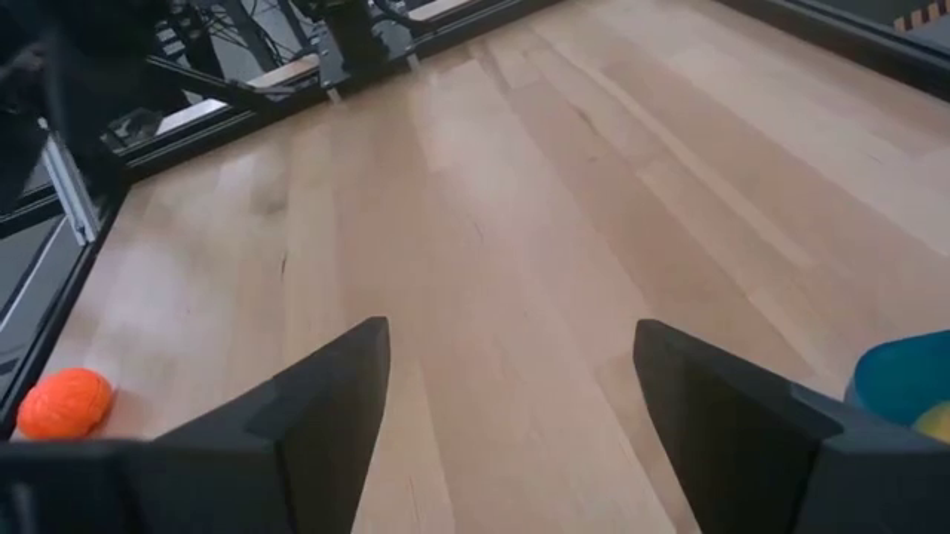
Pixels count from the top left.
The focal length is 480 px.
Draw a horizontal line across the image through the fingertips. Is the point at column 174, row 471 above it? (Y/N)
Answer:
N
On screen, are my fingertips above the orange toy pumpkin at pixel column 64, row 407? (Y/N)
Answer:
Y
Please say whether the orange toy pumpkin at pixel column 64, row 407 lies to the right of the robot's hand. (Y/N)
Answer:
N
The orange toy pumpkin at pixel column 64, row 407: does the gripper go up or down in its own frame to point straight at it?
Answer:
down
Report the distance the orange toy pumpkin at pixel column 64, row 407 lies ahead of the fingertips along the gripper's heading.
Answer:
~17.7 cm
